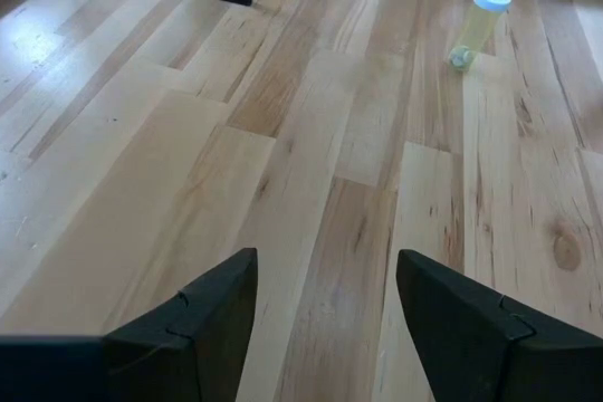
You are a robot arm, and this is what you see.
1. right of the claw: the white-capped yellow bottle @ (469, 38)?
Yes
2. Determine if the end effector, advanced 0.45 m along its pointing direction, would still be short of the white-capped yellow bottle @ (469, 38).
No
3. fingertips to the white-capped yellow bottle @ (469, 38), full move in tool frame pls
Right 0.129 m, then up 0.083 m, then forward 0.232 m
